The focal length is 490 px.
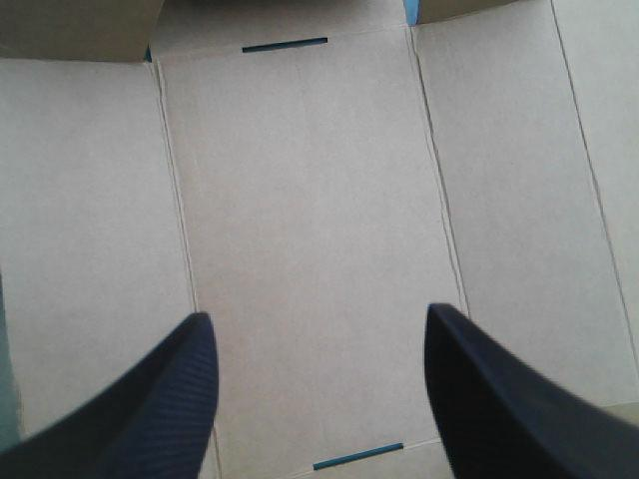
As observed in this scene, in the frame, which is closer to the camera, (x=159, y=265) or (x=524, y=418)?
(x=524, y=418)

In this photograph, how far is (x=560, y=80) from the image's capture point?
385 mm

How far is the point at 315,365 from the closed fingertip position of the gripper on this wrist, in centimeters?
23.4

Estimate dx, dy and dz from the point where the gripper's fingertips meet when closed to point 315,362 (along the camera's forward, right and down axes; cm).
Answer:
(22.3, -0.2, 7.1)

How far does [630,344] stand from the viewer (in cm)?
37.0

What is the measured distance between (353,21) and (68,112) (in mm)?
214

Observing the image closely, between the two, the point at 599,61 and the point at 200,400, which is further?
the point at 599,61

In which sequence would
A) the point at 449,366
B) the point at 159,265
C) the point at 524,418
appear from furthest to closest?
1. the point at 159,265
2. the point at 449,366
3. the point at 524,418

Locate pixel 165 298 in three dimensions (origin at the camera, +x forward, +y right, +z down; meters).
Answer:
(0.334, -0.101, 0.057)

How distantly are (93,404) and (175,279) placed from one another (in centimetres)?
26.4

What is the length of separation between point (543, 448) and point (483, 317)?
314 millimetres

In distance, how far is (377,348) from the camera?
13.72 inches

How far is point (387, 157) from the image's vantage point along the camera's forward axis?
14.34 inches

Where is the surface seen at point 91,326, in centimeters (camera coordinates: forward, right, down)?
(32.7, -14.7, 7.4)

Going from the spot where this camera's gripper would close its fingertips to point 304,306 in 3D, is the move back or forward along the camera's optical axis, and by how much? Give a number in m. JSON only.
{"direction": "forward", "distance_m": 0.226}

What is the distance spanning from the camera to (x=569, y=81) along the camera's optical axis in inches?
15.23

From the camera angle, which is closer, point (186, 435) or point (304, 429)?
point (186, 435)

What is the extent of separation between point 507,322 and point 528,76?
188mm

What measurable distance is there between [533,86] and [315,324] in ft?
0.808

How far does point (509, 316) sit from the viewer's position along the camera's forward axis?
361 millimetres

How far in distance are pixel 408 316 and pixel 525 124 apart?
172mm

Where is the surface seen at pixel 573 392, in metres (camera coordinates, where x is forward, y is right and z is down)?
(0.363, 0.187, 0.129)

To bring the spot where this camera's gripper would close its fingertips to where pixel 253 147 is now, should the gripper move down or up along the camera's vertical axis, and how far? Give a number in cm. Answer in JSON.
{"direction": "up", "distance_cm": 8.0}

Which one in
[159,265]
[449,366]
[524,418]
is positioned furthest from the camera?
[159,265]

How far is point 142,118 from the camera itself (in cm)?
34.7

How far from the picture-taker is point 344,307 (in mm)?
349

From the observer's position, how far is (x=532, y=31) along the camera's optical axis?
0.387 m
